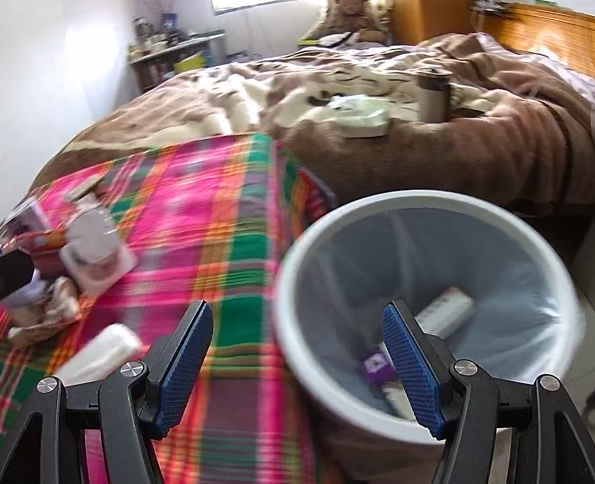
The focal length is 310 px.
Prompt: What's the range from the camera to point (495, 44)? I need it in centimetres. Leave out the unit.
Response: 114.6

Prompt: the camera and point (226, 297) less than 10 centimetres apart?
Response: nope

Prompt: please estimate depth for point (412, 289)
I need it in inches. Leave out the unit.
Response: 13.7

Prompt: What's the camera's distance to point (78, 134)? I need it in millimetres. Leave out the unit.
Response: 764

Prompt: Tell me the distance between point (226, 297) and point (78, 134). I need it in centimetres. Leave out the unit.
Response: 90.3

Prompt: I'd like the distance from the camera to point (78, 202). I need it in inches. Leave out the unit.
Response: 13.3

